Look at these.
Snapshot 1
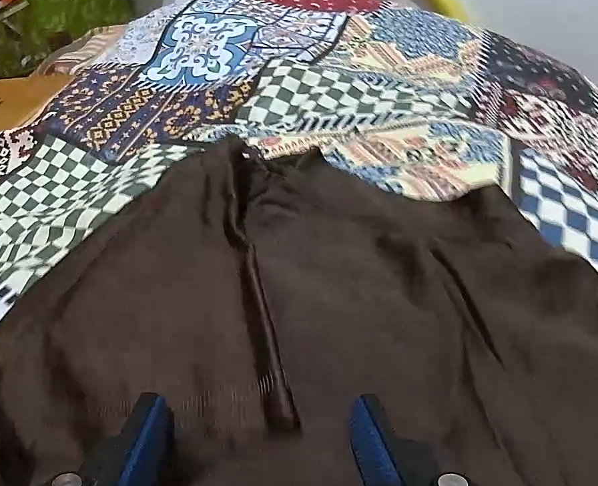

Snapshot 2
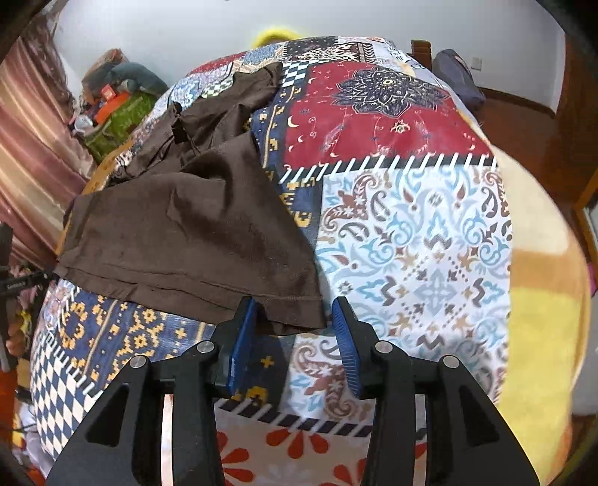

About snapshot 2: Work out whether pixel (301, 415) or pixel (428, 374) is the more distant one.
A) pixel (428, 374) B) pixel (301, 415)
B
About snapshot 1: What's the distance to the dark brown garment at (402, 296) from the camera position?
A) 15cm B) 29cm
A
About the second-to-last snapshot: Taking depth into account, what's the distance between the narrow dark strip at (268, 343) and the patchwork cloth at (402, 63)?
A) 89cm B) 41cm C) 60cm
B
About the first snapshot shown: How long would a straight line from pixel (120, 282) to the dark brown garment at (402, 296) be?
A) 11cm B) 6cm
A
